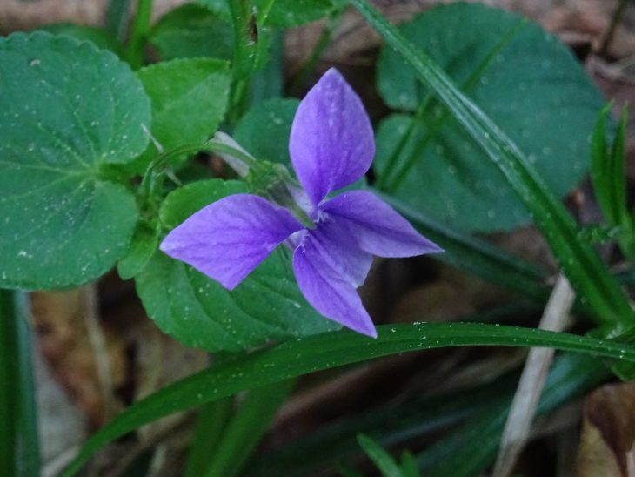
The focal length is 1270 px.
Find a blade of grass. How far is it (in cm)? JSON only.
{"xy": [491, 422], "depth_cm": 11.7}
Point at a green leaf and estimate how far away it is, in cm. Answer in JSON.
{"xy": [504, 97], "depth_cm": 13.4}
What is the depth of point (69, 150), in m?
0.100
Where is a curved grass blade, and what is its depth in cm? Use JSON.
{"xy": [477, 255], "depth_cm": 12.3}
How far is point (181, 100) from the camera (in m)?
0.104
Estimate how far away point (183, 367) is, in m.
0.137
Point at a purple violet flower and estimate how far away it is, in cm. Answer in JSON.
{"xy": [335, 218], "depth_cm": 9.0}
